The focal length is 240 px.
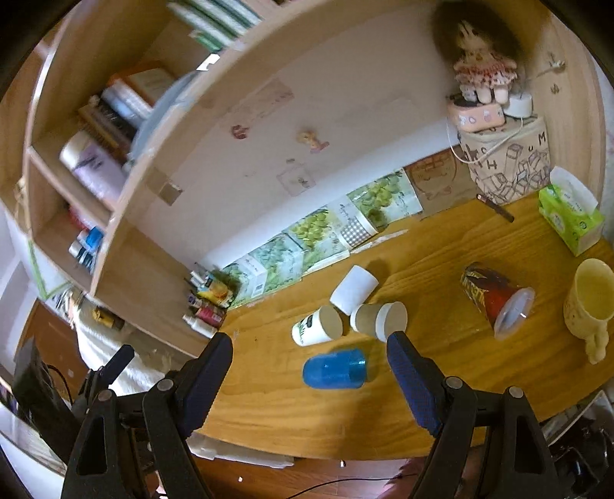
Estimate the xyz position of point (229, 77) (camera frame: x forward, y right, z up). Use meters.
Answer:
(0.339, -0.165, 0.393)

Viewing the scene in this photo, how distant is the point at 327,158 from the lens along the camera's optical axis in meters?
0.487

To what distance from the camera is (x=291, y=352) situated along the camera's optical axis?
51.4 centimetres

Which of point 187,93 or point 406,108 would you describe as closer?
point 187,93

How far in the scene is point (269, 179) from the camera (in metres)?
0.537

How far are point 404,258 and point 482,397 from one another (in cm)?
43.3

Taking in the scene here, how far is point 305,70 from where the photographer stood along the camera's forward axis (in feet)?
1.100

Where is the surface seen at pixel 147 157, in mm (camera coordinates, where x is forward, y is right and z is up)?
(196, -183, 127)

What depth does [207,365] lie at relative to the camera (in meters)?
0.085

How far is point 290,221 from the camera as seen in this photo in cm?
63.0

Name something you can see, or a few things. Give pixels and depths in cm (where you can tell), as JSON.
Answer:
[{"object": "printed bag", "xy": [507, 165]}, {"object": "brown paper cup", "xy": [380, 319], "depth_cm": 35.0}, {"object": "plain white cup", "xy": [353, 290], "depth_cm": 44.8}, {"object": "doll", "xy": [480, 65]}, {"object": "blue plastic cup", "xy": [334, 369], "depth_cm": 35.7}, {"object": "checked cup", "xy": [355, 227], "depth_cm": 53.8}]

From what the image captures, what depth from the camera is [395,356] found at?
0.102 m

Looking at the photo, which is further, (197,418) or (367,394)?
(367,394)

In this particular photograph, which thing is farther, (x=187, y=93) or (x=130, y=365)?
(x=130, y=365)

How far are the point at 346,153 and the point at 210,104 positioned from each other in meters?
0.325

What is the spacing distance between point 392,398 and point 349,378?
8.0 cm

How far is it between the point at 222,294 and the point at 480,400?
2.671 ft

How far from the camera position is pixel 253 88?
0.363 meters
